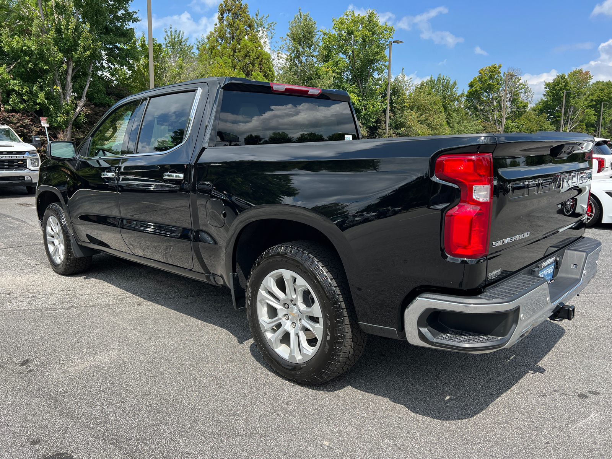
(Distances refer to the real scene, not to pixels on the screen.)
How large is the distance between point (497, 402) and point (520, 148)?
142cm

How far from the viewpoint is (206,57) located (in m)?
35.5

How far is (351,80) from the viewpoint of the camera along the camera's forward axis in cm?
4012

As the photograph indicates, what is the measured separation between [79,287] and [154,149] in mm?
2077

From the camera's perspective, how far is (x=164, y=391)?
273 centimetres

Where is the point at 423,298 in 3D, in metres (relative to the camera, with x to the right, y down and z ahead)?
(0.55, 0.33, 2.13)

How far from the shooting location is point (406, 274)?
7.20 ft

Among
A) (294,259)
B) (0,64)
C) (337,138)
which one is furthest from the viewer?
(0,64)

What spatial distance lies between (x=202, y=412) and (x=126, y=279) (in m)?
3.01

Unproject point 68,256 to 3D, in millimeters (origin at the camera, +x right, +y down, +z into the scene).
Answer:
(-2585, 289, 4941)

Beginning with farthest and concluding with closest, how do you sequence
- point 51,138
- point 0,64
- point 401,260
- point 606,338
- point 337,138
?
point 51,138 > point 0,64 > point 337,138 > point 606,338 > point 401,260

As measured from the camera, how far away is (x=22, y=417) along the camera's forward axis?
2.47m

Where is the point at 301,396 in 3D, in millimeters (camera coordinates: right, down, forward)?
(-26, 986, 2689)

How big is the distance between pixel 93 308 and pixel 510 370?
3.51m

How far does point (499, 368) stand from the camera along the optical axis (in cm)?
298

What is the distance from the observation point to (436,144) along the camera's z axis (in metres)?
2.07

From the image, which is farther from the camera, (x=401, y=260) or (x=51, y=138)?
(x=51, y=138)

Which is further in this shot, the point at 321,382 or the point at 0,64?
the point at 0,64

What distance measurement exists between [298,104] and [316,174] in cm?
148

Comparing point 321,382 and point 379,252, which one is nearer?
point 379,252

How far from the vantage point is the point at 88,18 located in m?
19.6

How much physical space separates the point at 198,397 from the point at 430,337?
4.59 ft

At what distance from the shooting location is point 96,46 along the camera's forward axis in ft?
65.6
